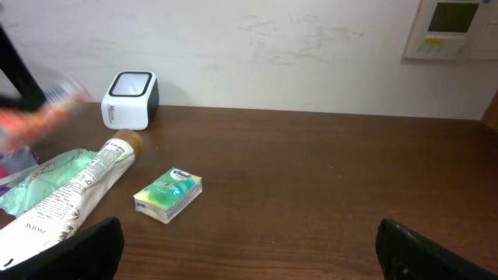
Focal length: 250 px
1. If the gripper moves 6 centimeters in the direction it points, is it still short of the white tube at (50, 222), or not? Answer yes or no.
Yes.
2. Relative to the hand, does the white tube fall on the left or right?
left
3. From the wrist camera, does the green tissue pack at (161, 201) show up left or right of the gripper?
left
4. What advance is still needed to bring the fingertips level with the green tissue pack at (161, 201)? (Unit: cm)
17.3
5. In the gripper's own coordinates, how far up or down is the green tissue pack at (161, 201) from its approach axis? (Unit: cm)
down by 12.3
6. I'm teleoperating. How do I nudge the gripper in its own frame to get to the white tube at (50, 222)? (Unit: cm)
left by 20.9; down by 11.9; forward by 13.1
